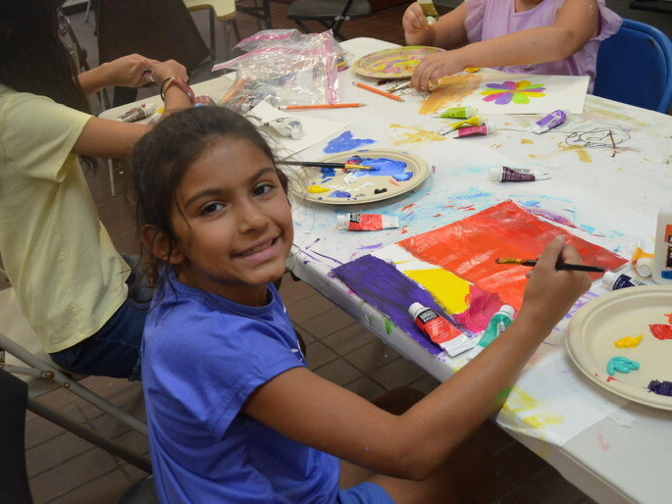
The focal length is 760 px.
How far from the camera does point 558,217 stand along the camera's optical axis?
4.74 ft

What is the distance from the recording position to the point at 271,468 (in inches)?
41.9

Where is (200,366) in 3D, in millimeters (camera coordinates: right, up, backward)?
(-178, -151, -994)

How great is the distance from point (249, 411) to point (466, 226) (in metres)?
0.63

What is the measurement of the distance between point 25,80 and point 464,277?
103cm

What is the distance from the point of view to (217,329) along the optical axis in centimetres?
101

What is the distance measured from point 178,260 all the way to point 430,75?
123cm

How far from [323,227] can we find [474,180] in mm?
347

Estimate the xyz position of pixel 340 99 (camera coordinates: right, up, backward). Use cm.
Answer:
(1, 44, -223)

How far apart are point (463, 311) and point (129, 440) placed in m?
1.48

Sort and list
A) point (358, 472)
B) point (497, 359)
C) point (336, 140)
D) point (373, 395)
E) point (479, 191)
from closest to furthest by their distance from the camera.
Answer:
point (497, 359) < point (358, 472) < point (479, 191) < point (336, 140) < point (373, 395)

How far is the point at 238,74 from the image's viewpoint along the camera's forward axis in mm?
2442

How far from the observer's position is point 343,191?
1.63 metres

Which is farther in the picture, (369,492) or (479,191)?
(479,191)

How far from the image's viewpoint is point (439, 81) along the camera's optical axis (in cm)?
217

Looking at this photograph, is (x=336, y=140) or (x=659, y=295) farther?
(x=336, y=140)

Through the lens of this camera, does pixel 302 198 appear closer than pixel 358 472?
No

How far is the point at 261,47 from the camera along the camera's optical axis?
8.55 feet

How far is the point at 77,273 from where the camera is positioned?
5.58ft

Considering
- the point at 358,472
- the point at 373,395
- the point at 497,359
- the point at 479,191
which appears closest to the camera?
the point at 497,359

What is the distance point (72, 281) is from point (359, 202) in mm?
677

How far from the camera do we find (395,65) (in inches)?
92.6

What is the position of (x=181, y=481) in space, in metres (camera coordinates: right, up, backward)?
(-0.22, -0.32, -1.06)
